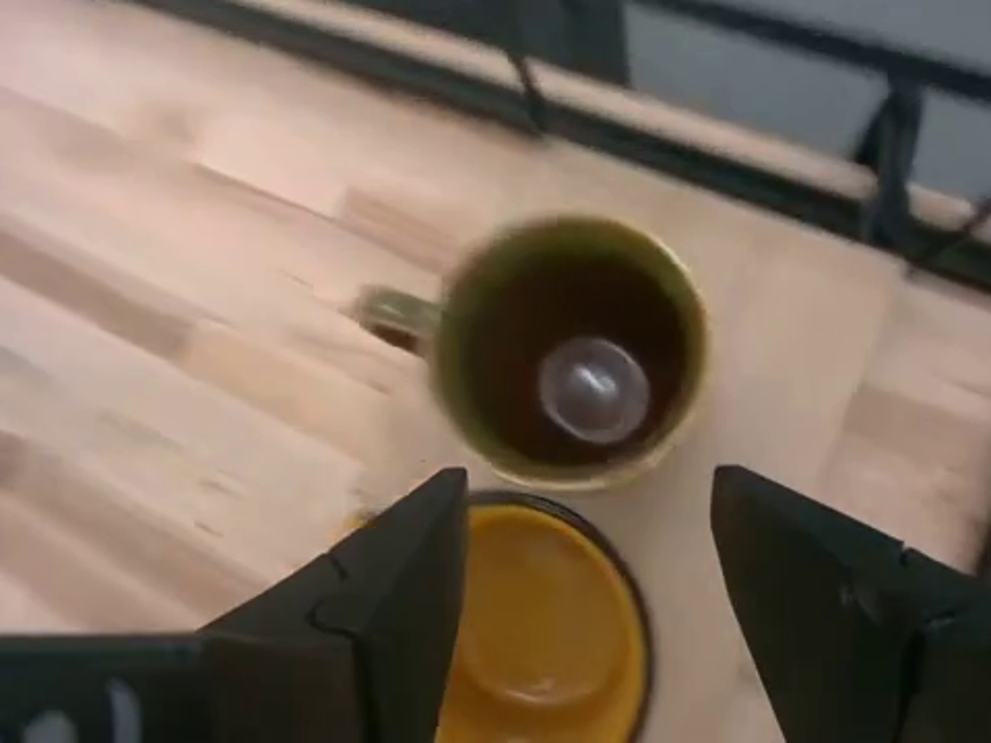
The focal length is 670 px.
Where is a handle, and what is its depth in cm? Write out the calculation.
Pixel: (397, 316)
Endpoints: (382, 339), (406, 293)
Span in pixels = sqrt((406 - 382)**2 + (339 - 293)**2) = 52 px
Physical span ~ 3.3 cm
Distance = focal length * physical span / span in pixels = 670 * 3.3 / 52 = 42.5 cm
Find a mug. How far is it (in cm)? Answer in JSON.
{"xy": [558, 339], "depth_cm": 33.6}
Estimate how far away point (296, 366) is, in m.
0.42
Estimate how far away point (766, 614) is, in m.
0.09
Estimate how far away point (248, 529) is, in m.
0.41
